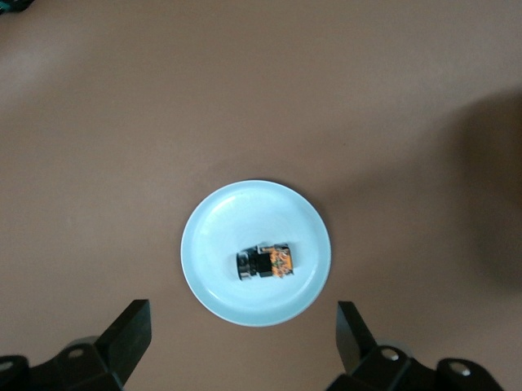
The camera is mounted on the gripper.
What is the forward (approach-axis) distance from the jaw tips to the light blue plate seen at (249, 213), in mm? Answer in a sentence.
The light blue plate lies ahead of the gripper tips, along the gripper axis, by 235 mm.
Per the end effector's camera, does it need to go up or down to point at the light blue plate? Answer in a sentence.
Aiming the end effector at the light blue plate requires, in the camera image, a move up.
